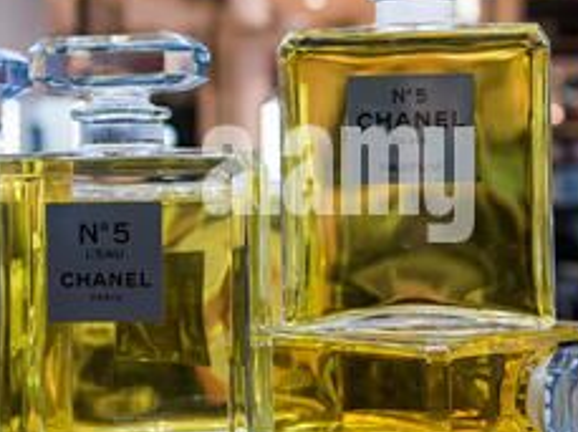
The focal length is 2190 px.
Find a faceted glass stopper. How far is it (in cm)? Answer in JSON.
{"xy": [119, 61], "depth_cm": 126.3}
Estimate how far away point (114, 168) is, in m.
1.270
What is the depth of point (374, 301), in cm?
132.8
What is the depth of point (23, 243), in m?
1.279
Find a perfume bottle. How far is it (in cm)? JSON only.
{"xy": [117, 286], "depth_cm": 125.1}
